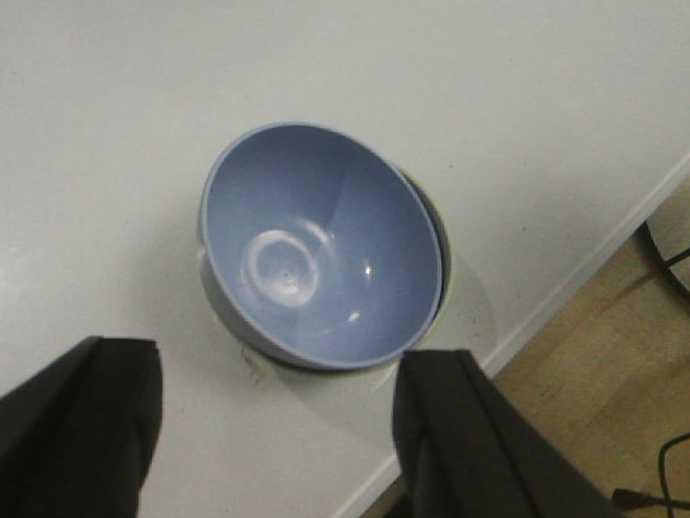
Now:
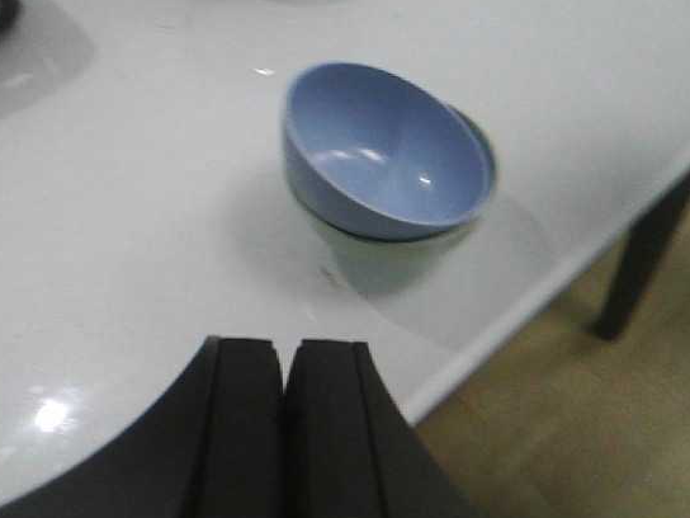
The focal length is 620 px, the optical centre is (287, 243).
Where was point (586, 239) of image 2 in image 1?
[530, 313]
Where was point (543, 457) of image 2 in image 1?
hidden
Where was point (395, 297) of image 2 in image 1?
[324, 393]
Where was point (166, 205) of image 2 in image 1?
[52, 263]
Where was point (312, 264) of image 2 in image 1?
[232, 349]
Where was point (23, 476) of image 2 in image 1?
out of view
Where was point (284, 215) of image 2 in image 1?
[198, 279]
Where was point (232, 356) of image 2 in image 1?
on the gripper
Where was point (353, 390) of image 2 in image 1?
on the gripper
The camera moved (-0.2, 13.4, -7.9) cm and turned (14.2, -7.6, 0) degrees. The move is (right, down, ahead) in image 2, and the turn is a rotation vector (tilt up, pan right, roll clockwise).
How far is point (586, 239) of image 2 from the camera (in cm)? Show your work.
Match in image 1: (530, 313)
Lens distortion: small
Without the rotation = (530, 313) rotated by (-14.2, 7.6, 0) degrees = (651, 487)
Shift in y = 487 - 239 = 248 px
Pixels from centre = 487 - 243 = 244 px
Depth = (focal length × move down - pixels from centre × move ahead) / shift = (620 × 13.4 - 244 × (-7.9)) / 248 = (8308 - (-1927.6)) / 248 = 10235.6 / 248 = 41.3 cm
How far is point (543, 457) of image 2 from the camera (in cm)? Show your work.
Match in image 1: hidden, so can't triangulate
Depth by eye ≈ 107.8 cm
